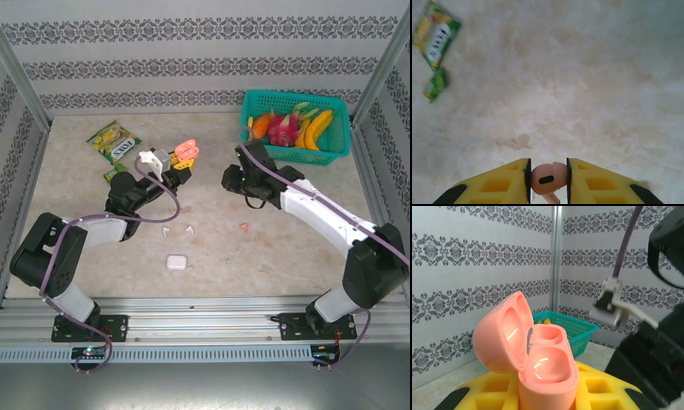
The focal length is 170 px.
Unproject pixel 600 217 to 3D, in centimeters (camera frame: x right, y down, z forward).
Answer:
(21.5, -36.1, 65.0)

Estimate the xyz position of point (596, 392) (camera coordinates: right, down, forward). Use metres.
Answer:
(0.022, 0.036, 0.071)

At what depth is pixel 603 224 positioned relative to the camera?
0.649 m

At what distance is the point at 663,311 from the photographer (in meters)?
0.592

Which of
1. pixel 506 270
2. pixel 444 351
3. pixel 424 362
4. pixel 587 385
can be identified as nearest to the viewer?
pixel 587 385

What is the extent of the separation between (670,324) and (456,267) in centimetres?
48.3

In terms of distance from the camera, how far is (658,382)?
146 millimetres

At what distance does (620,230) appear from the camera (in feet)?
2.028

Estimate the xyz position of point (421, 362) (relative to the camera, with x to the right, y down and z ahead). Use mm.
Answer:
(-315, 137, 422)

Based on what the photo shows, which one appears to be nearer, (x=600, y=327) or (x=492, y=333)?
(x=492, y=333)

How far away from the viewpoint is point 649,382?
0.485 ft

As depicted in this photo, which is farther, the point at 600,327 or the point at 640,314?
the point at 600,327

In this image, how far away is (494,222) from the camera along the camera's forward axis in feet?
1.698

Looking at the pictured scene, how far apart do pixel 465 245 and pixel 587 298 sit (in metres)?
0.520

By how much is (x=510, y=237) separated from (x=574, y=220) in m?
0.311

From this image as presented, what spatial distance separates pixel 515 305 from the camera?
8.0 centimetres

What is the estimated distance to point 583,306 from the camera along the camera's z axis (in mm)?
771

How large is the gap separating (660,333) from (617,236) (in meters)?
0.595

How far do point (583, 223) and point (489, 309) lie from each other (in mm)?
517

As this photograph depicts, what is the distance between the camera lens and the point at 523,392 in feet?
0.181

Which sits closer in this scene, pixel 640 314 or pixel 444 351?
pixel 640 314

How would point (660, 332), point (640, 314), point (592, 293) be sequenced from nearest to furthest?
point (660, 332) → point (640, 314) → point (592, 293)

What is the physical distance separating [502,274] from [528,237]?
192 millimetres
